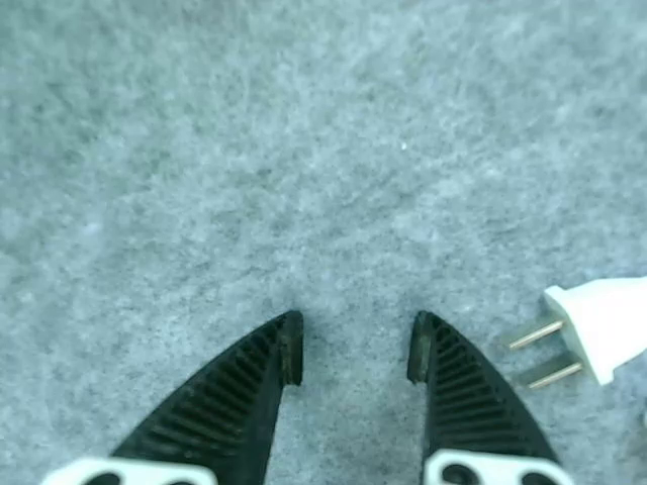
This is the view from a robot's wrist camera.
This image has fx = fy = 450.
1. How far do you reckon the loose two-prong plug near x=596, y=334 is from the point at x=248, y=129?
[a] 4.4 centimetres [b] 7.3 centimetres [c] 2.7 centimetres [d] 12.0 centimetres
d
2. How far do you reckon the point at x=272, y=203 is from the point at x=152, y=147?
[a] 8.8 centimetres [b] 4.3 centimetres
b
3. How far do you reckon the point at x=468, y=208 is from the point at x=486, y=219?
0.7 centimetres
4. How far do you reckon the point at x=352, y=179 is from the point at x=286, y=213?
2.4 centimetres
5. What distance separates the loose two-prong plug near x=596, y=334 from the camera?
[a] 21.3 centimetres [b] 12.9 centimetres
b
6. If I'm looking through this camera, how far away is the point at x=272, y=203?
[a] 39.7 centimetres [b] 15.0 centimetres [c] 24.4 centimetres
b
